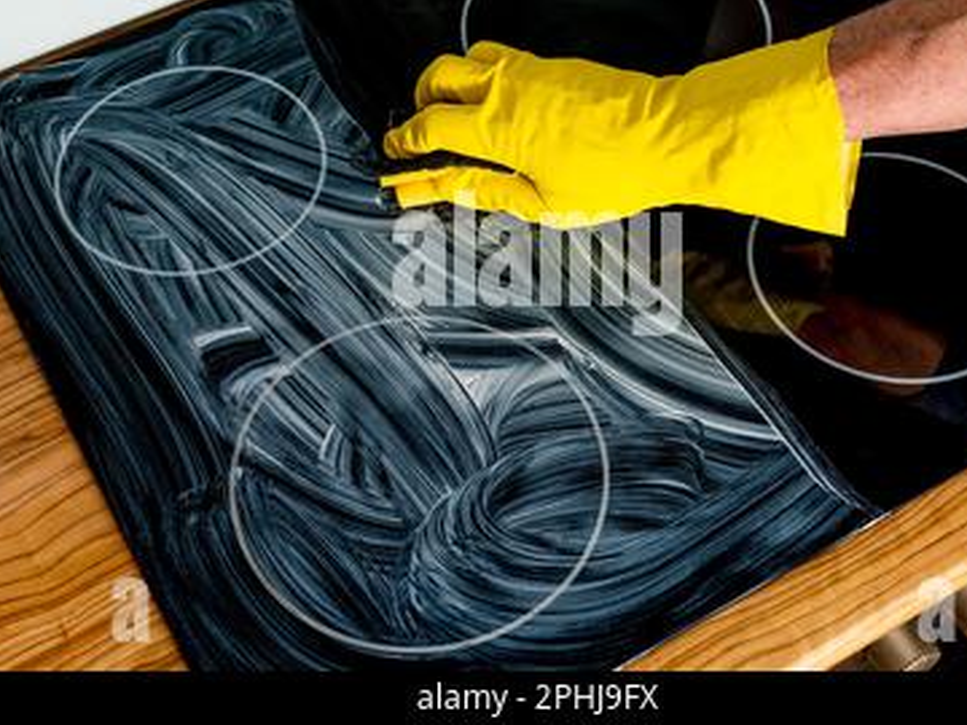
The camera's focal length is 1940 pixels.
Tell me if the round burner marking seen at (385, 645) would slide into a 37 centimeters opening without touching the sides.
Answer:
Yes
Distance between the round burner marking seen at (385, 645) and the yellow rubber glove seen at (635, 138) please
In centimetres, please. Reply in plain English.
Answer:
The actual distance between the round burner marking seen at (385, 645) and the yellow rubber glove seen at (635, 138) is close to 30.2 centimeters.
